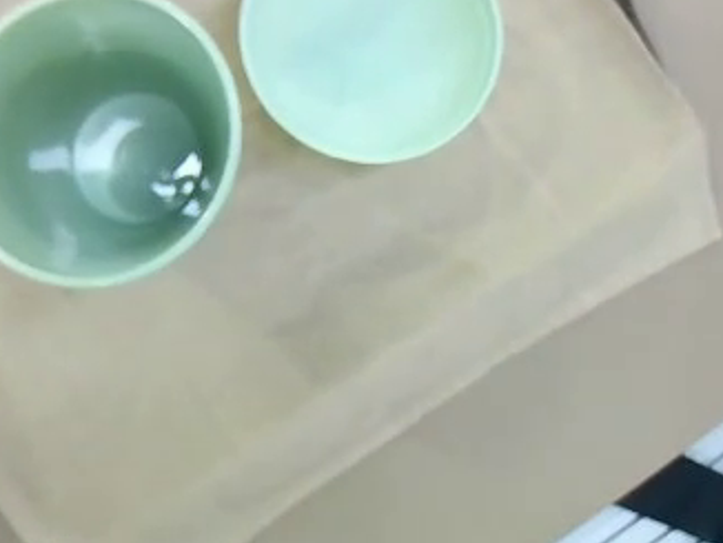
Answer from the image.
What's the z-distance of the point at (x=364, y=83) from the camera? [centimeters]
37.9 cm
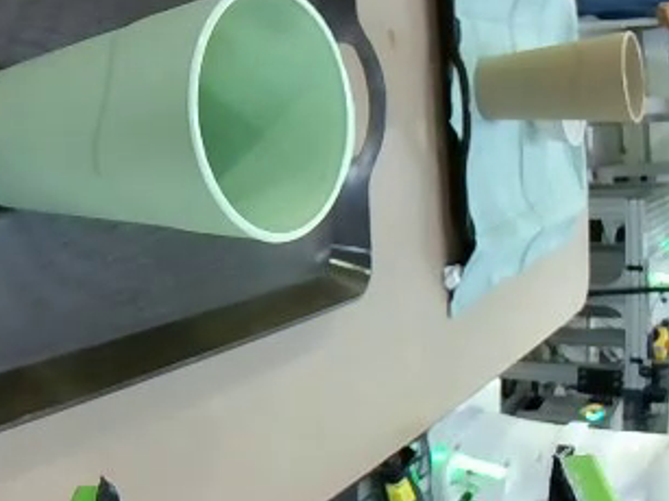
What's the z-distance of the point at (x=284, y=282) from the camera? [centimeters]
53.1 cm
